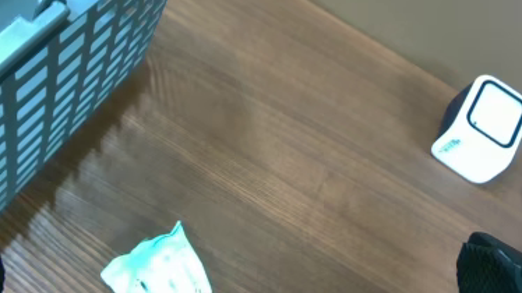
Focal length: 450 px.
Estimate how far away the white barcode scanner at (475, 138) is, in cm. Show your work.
Real span ≈ 14.0 cm
Opposite edges: (454, 171), (510, 87)
Span in pixels = √((510 − 454)² + (171 − 87)²) = 101 px
Distance = focal length × real span ÷ span in pixels = 450 × 14.0 ÷ 101 = 62.4 cm
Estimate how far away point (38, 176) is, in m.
0.449
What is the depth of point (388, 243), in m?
0.530
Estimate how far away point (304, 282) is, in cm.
47.1
